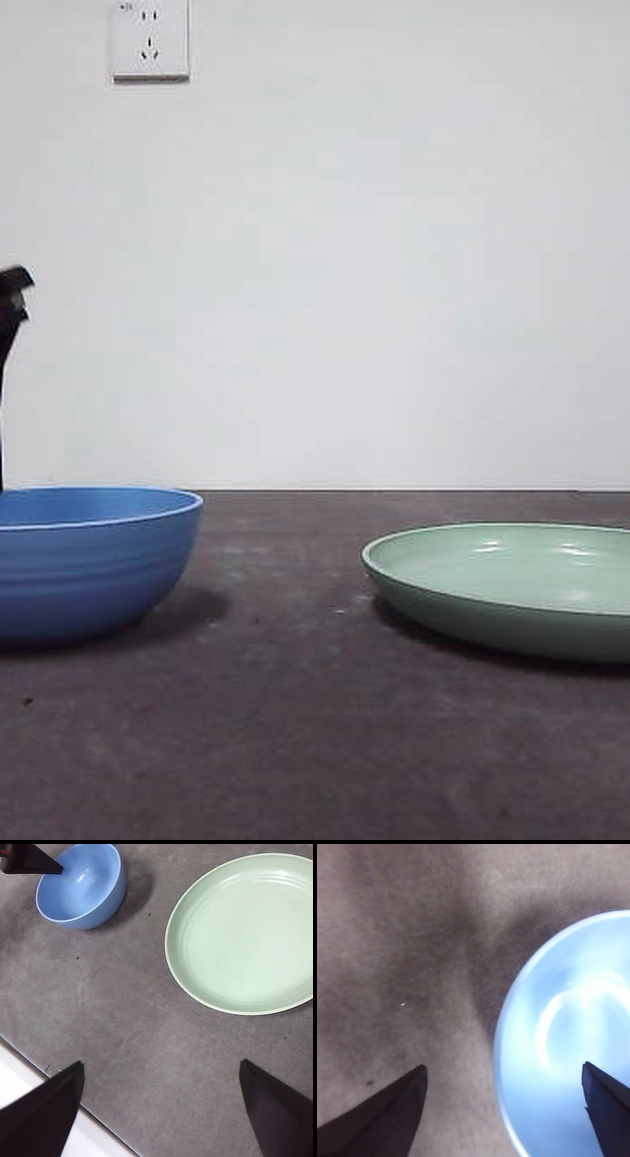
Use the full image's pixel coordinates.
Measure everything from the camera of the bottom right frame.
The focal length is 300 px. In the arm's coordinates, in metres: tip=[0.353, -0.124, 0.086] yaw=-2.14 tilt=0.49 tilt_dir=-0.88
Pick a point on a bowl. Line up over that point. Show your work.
Bowl: pixel (605, 1033)
Where the gripper would land: (505, 1069)
Offset right in the picture ≈ 0.071 m
Offset up in the picture ≈ 0.016 m
Picture right, in the arm's axes = (cos(yaw), sin(yaw)) = (cos(-2.14), sin(-2.14)) = (-0.539, -0.842)
Picture up, in the arm's axes = (-sin(yaw), cos(yaw)) = (0.842, -0.539)
Move = offset right × picture right + offset up × picture up = 0.071 × (-0.539, -0.842) + 0.016 × (0.842, -0.539) = (-0.025, -0.068) m
Target = tip + move = (0.353, -0.124) + (-0.025, -0.068) = (0.328, -0.192) m
Length of the move = √((-0.025)² + (-0.068)²) = 0.072 m
Lined up to begin with (within 0.02 m)? 0.072 ≥ 0.02, so no
